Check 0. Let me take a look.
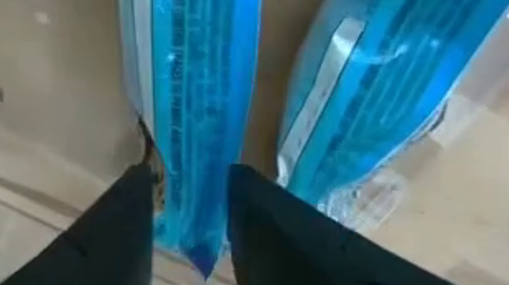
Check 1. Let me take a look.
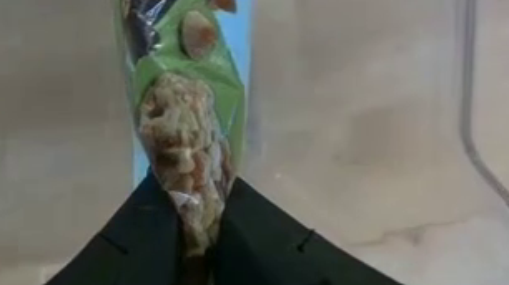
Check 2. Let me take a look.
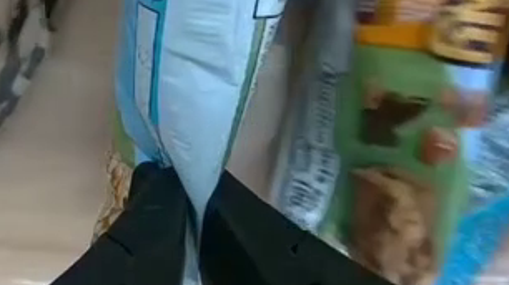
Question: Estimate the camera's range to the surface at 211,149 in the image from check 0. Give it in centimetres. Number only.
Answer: 11.3

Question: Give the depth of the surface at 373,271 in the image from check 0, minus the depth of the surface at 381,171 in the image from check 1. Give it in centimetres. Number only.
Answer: -11.1

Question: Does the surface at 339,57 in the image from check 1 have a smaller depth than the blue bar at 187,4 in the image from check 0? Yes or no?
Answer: no

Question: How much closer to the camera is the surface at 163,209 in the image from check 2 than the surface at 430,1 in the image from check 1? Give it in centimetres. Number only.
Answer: 8.2

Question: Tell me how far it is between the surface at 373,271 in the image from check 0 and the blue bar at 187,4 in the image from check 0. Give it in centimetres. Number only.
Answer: 5.5

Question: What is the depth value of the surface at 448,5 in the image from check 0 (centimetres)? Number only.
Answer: 12.0

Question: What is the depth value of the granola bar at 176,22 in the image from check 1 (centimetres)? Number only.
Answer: 9.4

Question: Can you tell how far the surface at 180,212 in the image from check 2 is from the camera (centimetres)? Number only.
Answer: 8.3

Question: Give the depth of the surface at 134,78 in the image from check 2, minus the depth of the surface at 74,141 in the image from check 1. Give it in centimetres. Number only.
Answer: -4.8

